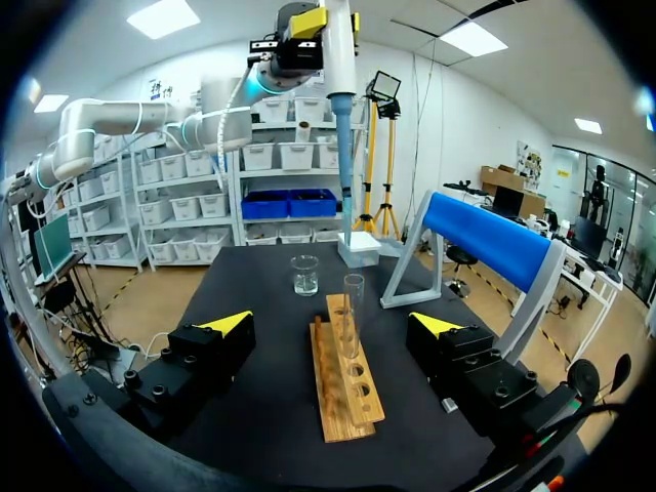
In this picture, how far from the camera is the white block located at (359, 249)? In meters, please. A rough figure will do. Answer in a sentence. The distance from the camera to the white block located at (359, 249) comes out to 0.6 m.
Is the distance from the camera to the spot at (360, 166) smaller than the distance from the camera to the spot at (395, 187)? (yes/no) yes
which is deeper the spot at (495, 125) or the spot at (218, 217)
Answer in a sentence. Between the spot at (218, 217) and the spot at (495, 125), the one that lies farther from the camera is the spot at (495, 125).
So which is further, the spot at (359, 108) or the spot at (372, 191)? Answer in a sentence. Of the spot at (359, 108) and the spot at (372, 191), the more distant from the viewpoint is the spot at (372, 191).
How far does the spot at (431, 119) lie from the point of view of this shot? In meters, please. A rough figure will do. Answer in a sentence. Looking through the camera, the spot at (431, 119) is about 2.3 m away.
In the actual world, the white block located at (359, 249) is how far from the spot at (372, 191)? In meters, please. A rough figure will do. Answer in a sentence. The direct distance between the white block located at (359, 249) and the spot at (372, 191) works out to 2.0 m.
